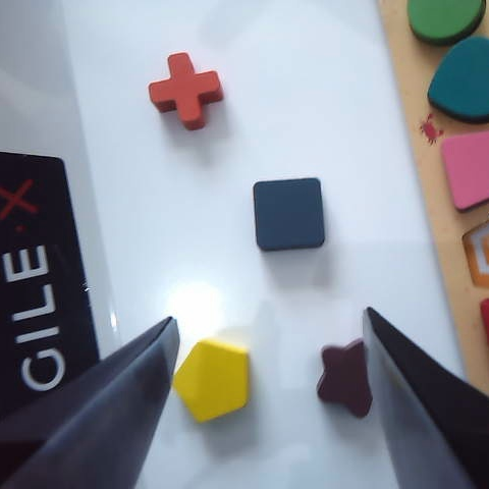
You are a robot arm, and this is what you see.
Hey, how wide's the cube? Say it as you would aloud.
Thirty-five millimetres
